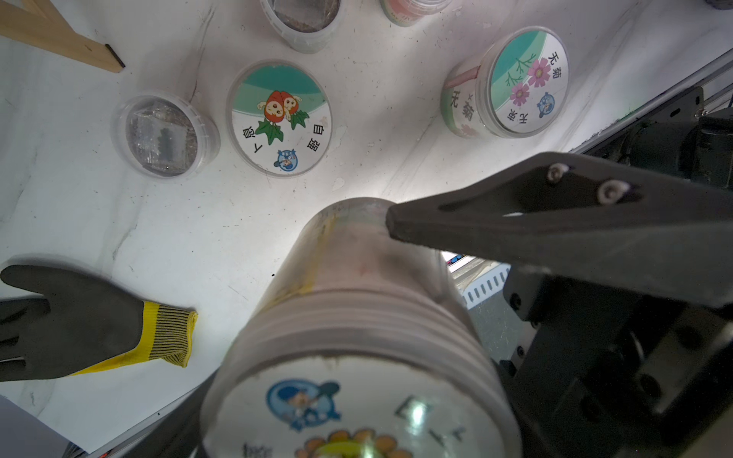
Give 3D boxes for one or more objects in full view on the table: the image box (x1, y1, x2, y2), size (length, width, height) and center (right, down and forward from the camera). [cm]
plastic jar with lid: [440, 27, 570, 138]; [8.3, 7.9, 8.8]; [12.9, -13.1, 26.6] cm
open plastic container: [111, 90, 220, 182]; [7.3, 6.5, 6.3]; [-17.2, -8.0, 23.6] cm

